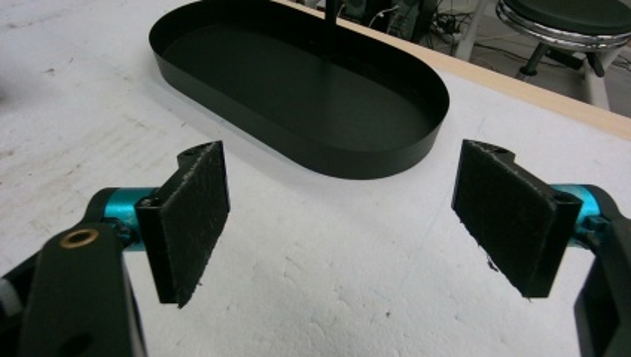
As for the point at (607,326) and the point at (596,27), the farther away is the point at (596,27).
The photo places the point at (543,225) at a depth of 0.074 meters.
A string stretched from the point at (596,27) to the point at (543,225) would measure 0.958 meters.
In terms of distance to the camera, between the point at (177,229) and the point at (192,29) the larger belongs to the point at (192,29).
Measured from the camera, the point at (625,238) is 0.068 meters away.
